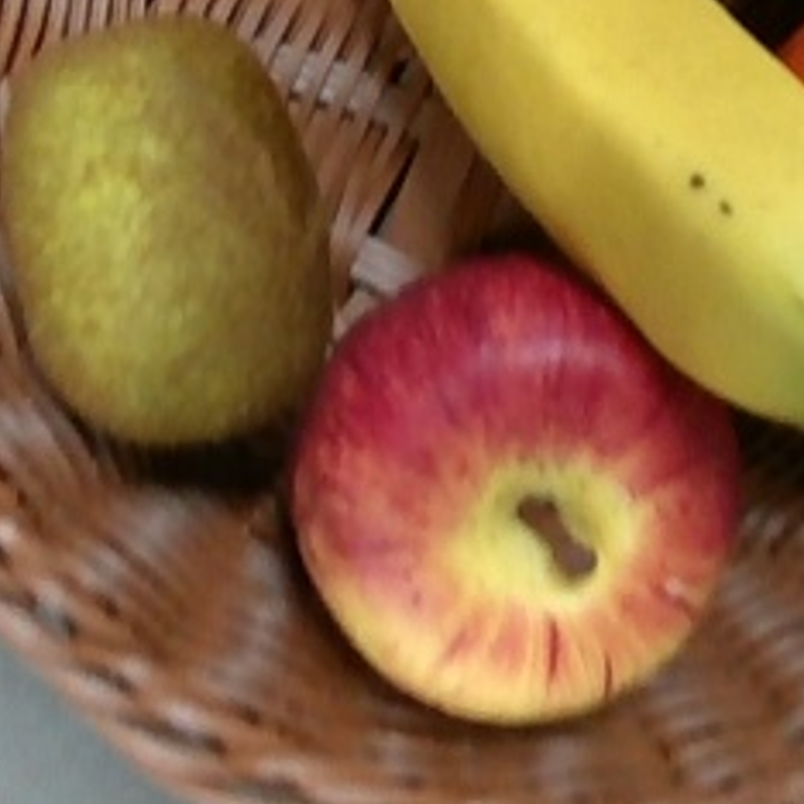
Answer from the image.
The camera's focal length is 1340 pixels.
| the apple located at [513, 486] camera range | 194 mm. |
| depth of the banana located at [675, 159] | 177 mm. |
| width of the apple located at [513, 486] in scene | 68 mm. |
